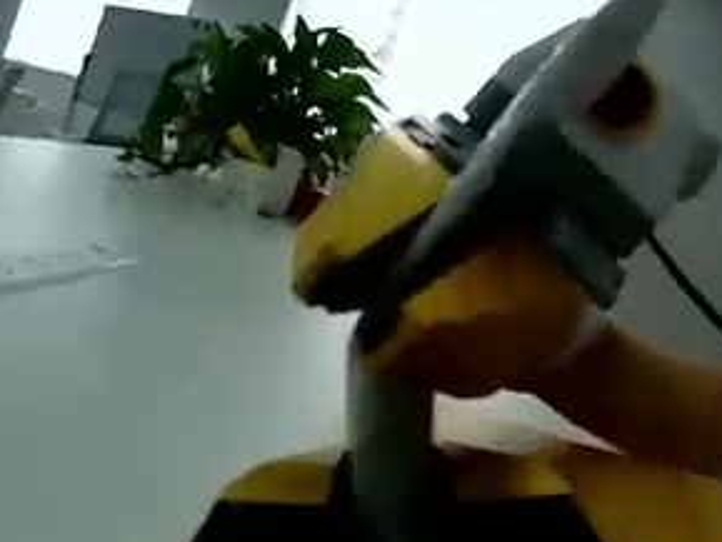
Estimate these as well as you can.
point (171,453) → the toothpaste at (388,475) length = 146mm
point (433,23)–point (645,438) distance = 2508mm
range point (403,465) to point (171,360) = 229mm
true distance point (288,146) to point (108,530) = 792mm
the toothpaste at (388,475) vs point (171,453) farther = point (171,453)
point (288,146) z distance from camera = 882mm
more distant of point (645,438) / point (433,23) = point (433,23)
